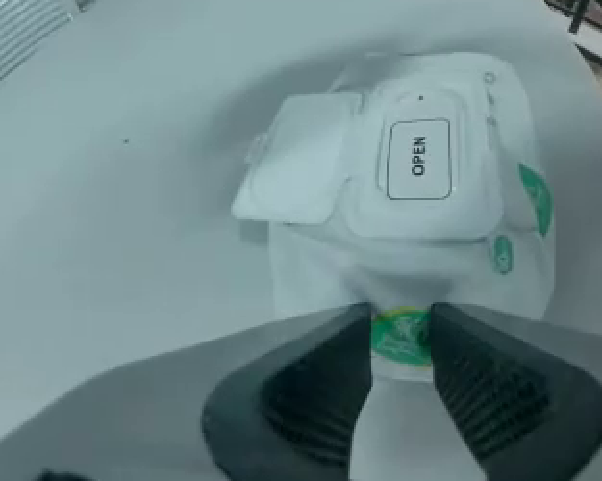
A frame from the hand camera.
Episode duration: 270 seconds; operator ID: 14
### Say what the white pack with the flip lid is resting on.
The white pack is resting on a white tabletop.

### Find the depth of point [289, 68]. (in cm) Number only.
24.8

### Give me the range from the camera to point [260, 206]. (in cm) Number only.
15.7

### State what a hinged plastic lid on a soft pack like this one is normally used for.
It is normally used to open and reseal the pack so the contents can be taken out and kept protected.

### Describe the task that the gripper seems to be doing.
The gripper seems to be reaching for a white pack with a flip-top lid, perhaps to handle it or close its lid.

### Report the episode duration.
The episode duration is 270 seconds.

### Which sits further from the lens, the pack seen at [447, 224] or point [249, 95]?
point [249, 95]

